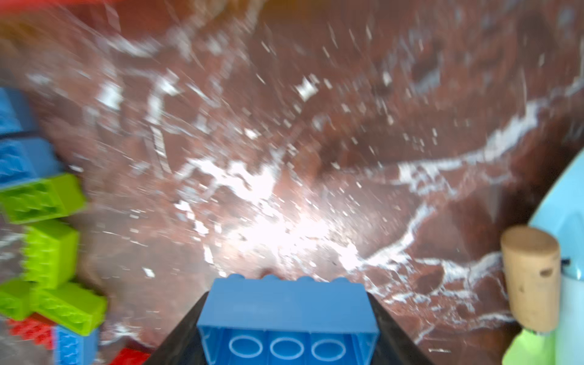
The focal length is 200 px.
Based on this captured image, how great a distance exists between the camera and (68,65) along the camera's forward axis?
16.4cm

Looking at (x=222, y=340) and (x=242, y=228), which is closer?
(x=222, y=340)

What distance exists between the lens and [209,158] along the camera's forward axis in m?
0.17

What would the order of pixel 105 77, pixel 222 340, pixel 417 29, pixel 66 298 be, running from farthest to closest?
pixel 66 298
pixel 105 77
pixel 417 29
pixel 222 340

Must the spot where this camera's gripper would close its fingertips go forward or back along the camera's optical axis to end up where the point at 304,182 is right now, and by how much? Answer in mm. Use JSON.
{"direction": "forward", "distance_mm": 67}

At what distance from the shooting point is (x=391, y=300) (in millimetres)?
179

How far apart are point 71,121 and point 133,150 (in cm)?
6.0

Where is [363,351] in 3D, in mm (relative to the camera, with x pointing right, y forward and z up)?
(24, 62, -47)

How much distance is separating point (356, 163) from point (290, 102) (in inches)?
2.52

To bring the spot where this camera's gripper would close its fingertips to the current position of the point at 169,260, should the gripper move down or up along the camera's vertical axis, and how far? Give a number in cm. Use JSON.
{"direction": "down", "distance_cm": 2.0}

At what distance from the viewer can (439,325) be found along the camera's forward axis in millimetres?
178

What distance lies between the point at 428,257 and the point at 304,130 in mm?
136

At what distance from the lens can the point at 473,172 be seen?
0.463ft

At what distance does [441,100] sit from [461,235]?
0.310ft

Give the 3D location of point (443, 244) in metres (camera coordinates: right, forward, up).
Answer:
(0.122, 0.158, -0.043)

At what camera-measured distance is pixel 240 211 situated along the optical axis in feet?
0.58

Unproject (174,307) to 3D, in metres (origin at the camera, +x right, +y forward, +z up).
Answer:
(-0.118, 0.221, -0.124)

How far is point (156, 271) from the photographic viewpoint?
21.1 centimetres

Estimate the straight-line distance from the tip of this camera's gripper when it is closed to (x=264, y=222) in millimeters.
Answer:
86

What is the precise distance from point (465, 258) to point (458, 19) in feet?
0.50

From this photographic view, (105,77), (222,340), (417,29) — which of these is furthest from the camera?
(105,77)

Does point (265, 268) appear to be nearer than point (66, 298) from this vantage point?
Yes

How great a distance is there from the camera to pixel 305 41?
13.5 centimetres

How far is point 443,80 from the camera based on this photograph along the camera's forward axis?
0.13 meters

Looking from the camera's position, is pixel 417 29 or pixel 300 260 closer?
pixel 417 29

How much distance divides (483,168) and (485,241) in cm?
5.3

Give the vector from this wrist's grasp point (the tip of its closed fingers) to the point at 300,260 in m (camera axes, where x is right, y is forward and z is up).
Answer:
(0.015, 0.087, -0.013)
